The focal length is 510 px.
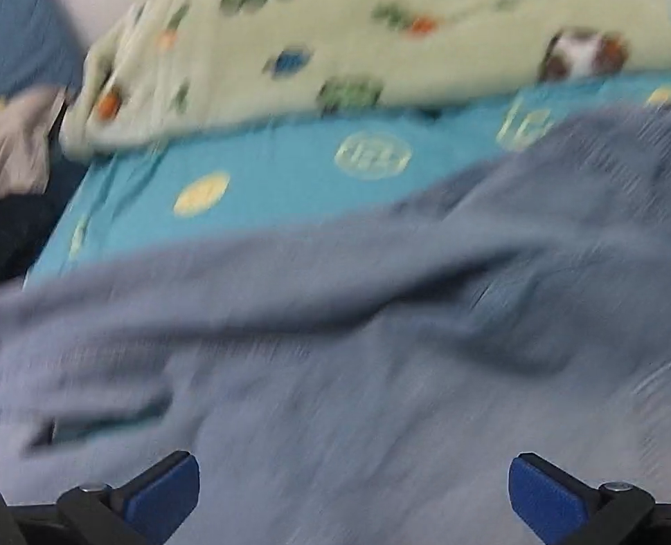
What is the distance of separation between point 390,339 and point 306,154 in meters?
0.330

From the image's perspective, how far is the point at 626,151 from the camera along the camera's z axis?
1.011 feet

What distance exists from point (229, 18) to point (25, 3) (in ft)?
2.612

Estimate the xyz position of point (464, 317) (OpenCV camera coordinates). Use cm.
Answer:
(6.0, 2.0, 23.5)

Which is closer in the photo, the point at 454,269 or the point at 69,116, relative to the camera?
the point at 454,269

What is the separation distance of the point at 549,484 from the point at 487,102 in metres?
0.496

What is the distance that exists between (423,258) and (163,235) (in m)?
0.342

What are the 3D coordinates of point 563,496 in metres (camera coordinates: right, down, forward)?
(0.048, 0.046, 0.093)

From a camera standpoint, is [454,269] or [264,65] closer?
[454,269]

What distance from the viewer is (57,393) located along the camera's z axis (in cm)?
30.3

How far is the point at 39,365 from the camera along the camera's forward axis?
30.7 centimetres

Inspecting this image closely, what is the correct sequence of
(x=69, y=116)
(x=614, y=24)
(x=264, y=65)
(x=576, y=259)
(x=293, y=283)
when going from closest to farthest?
1. (x=576, y=259)
2. (x=293, y=283)
3. (x=614, y=24)
4. (x=264, y=65)
5. (x=69, y=116)

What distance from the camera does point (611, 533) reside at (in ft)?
0.218

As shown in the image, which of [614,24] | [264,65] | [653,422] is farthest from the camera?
[264,65]

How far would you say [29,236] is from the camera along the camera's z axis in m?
1.021

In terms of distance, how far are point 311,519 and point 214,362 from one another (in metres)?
0.114

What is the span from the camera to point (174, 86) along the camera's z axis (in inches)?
26.02

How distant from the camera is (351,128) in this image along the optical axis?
55.4 cm

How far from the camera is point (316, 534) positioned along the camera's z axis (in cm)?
21.1

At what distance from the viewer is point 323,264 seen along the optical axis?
26.8 centimetres

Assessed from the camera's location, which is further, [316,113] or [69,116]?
[69,116]

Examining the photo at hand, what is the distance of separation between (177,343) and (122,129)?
1.706 ft

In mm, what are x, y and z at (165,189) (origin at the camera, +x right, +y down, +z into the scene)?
(-202, -102, 592)
